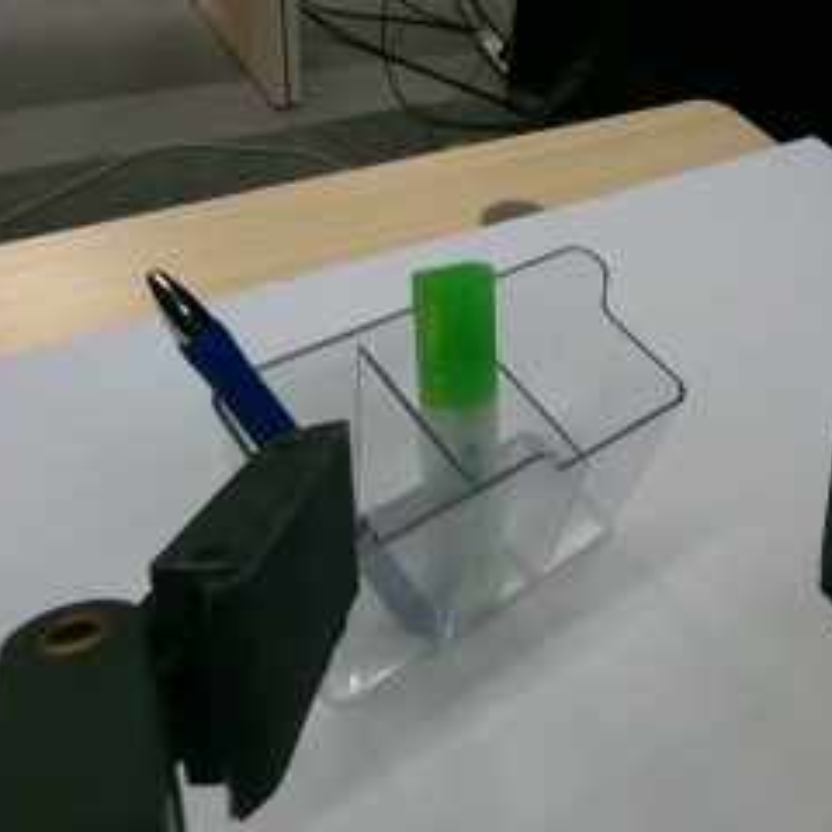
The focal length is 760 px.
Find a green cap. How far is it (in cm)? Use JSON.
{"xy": [455, 372], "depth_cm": 21.9}
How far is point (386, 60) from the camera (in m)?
1.846
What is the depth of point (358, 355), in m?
0.212
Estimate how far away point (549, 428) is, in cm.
22.8
